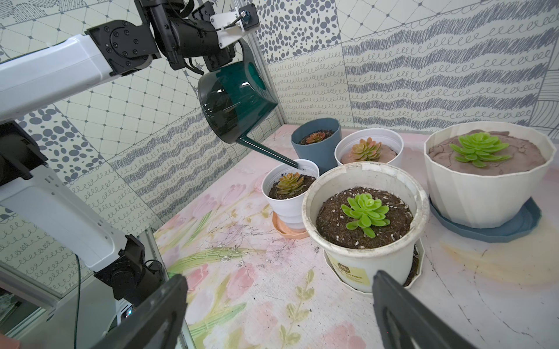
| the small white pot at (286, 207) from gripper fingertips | 28.8 cm. |
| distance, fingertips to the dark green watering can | 39.1 cm. |
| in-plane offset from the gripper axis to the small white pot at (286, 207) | Right by 1.6 cm, down by 14.3 cm. |
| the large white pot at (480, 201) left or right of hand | Right. |
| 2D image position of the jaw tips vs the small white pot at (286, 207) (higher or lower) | Lower. |
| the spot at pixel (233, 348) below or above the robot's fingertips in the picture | Below. |
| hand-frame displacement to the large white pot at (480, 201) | Right by 29.3 cm, down by 7.6 cm, forward by 17.4 cm. |
